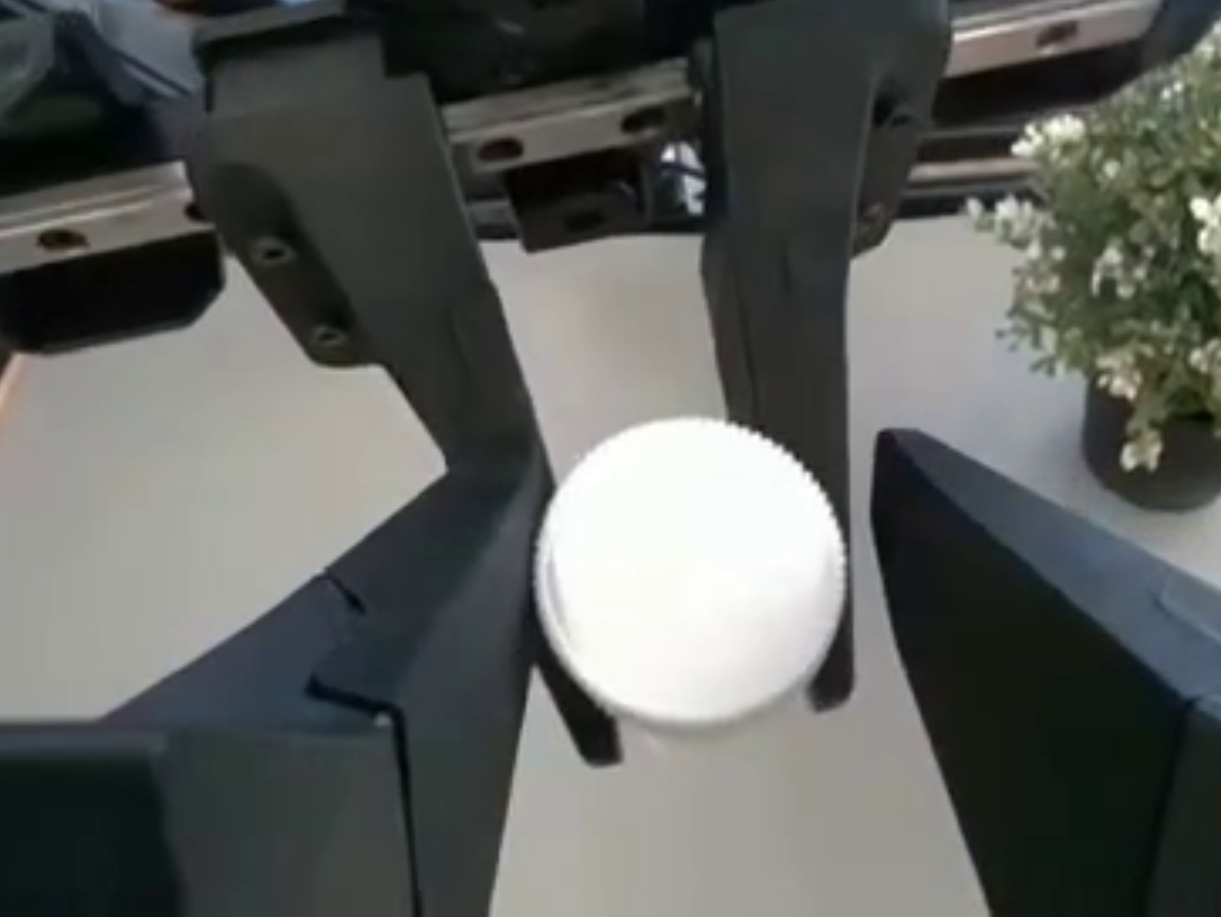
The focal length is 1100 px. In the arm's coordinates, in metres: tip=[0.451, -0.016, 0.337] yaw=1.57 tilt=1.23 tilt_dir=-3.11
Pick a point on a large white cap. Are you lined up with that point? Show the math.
Large white cap: at (689, 544)
Spot straight below the gripper: below the image
Gap right in the image ≈ -0.004 m
Gap up in the image ≈ -0.016 m, ignoring height (the point only appears above the landing spot because of the viewpoint)
Image right, in the arm's axes = (cos(yaw), sin(yaw)) = (cos(1.57), sin(1.57)) = (0.001, 1.000)
Image up, in the arm's axes = (-sin(yaw), cos(yaw)) = (-1.000, 0.001)
Move = gap right * image right + gap up * image up = -0.004 * (0.001, 1.000) + (-0.016) * (-1.000, 0.001) = (0.016, -0.004) m
Target = tip + move = (0.451, -0.016) + (0.016, -0.004) = (0.467, -0.020) m
Distance to move = sqrt(0.016^2 + (-0.004)^2) = 0.016 m
Lined up (within 0.02 m)? 0.016 < 0.02, so yes
